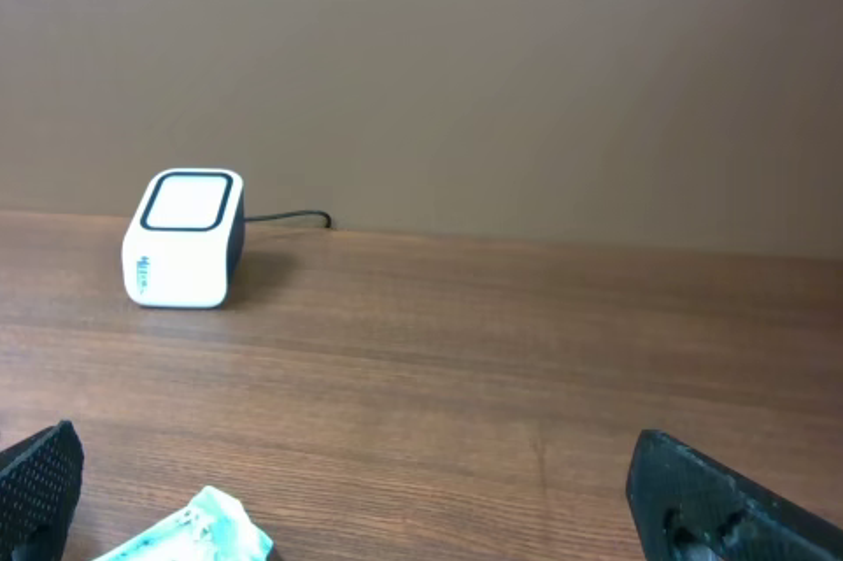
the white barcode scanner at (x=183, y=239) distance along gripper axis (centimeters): 37
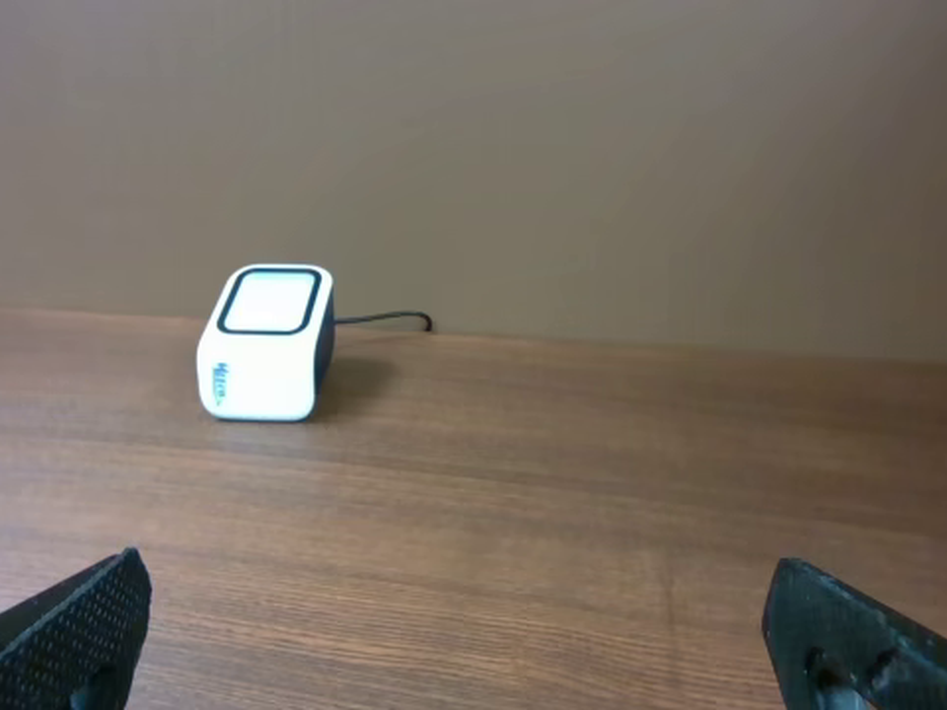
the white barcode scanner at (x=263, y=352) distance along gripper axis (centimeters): 36
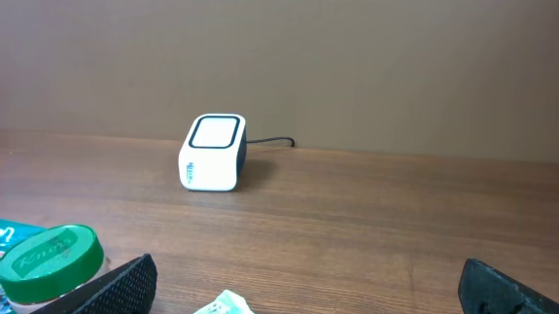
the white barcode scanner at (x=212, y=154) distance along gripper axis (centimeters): 36
